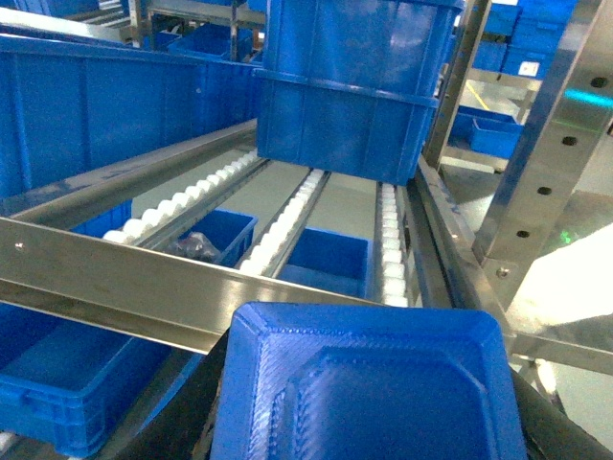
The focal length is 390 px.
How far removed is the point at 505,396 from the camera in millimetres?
62

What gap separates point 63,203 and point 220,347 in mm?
423

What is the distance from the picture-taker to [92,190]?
456 mm

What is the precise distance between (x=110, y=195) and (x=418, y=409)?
1.713 feet

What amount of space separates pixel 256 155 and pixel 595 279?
0.670 m

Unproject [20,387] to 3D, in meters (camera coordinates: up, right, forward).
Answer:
(-0.246, -0.488, 0.639)

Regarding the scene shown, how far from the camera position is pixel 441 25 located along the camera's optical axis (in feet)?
2.153

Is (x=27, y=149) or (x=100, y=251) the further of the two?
(x=27, y=149)

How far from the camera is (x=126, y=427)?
759mm

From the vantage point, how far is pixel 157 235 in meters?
0.457

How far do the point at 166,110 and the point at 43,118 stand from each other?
270 mm

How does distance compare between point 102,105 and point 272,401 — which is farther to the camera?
point 102,105

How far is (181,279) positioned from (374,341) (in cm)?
30.6

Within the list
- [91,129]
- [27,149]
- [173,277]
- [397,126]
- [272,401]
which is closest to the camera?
[272,401]

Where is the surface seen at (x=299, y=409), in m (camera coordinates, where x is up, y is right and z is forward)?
(-0.026, -0.003, 0.060)

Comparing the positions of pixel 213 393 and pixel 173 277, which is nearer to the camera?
pixel 213 393

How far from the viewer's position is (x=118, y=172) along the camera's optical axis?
1.677ft

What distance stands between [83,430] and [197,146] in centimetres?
53.8

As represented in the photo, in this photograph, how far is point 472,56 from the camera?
0.901 meters

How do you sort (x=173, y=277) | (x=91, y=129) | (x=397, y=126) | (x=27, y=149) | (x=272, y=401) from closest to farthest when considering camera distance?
1. (x=272, y=401)
2. (x=173, y=277)
3. (x=27, y=149)
4. (x=91, y=129)
5. (x=397, y=126)

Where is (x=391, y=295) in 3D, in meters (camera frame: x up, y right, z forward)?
(-0.058, 0.077, 0.398)

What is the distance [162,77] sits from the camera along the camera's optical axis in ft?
2.119

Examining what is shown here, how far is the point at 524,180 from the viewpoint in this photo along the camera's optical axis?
0.368 meters
